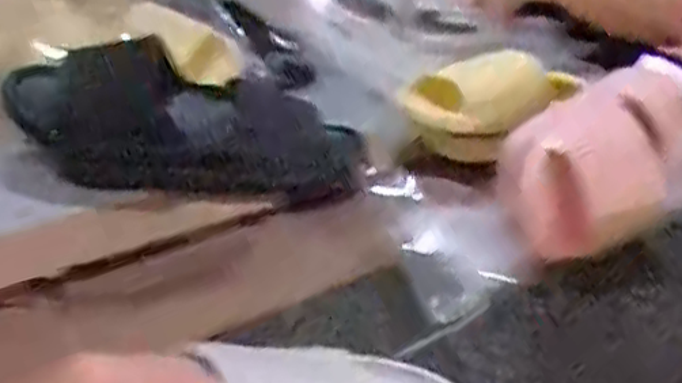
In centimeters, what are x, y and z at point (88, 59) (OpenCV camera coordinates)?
(-22.3, -11.7, 71.8)

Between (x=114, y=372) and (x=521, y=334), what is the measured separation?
1.184ft

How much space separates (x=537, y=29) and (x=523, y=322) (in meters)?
0.615

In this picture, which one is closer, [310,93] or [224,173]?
[224,173]

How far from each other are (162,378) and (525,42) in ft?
2.936

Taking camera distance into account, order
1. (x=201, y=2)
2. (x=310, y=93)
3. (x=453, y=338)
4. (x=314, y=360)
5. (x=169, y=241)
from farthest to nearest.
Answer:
(x=201, y=2) → (x=310, y=93) → (x=169, y=241) → (x=453, y=338) → (x=314, y=360)

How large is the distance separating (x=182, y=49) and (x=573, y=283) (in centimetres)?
52.0

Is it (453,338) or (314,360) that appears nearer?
(314,360)

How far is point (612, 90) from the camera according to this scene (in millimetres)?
733

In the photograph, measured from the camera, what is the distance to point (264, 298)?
0.663 metres

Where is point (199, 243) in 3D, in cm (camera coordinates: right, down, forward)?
(-11.5, 4.2, 65.8)

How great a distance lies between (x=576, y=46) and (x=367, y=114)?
0.383 m

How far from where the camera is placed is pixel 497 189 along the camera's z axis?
2.207 ft

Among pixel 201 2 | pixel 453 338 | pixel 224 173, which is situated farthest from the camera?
pixel 201 2

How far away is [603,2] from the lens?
4.264ft

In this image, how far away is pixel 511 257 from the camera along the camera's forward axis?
0.663 metres

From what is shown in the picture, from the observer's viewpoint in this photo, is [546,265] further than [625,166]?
No

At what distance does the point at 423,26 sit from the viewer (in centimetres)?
101.3

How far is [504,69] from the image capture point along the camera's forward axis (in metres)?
0.779

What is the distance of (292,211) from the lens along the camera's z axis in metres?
0.708

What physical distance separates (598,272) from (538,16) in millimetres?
550

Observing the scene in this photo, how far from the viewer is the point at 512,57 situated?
0.779m

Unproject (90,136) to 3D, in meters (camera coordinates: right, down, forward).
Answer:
(-0.219, -0.048, 0.709)
